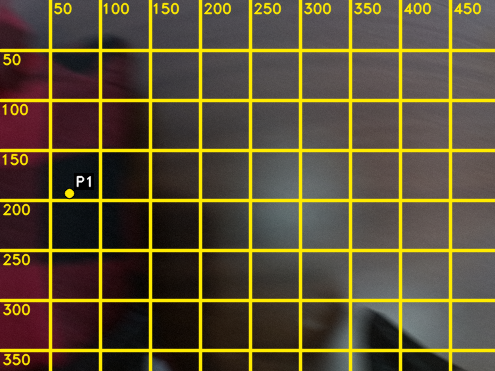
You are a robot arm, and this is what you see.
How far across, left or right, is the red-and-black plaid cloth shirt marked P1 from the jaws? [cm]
left: 6.8 cm

